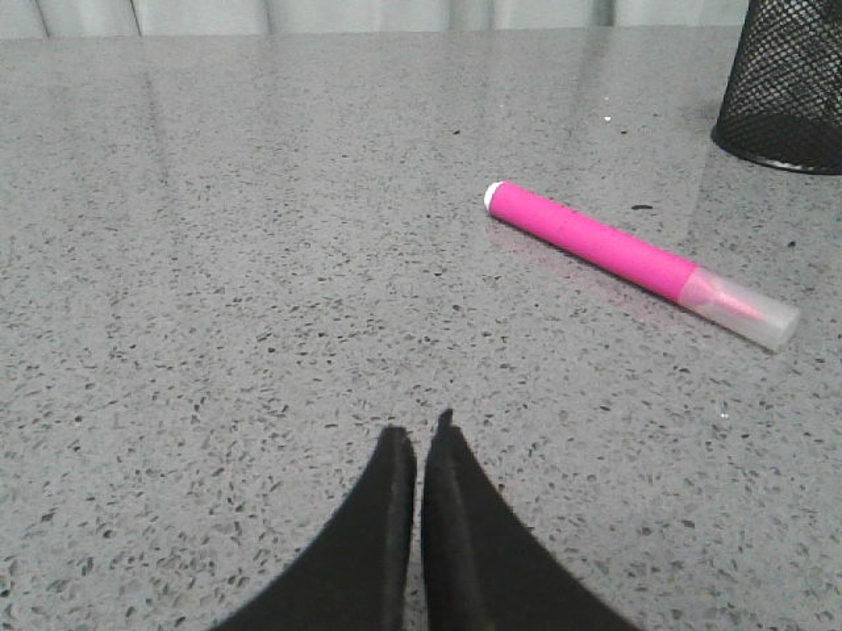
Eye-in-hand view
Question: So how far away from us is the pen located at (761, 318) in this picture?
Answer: Approximately 220mm.

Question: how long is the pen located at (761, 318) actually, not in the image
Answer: It comes to about 131mm.

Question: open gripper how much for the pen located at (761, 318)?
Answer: Probably around 15mm.

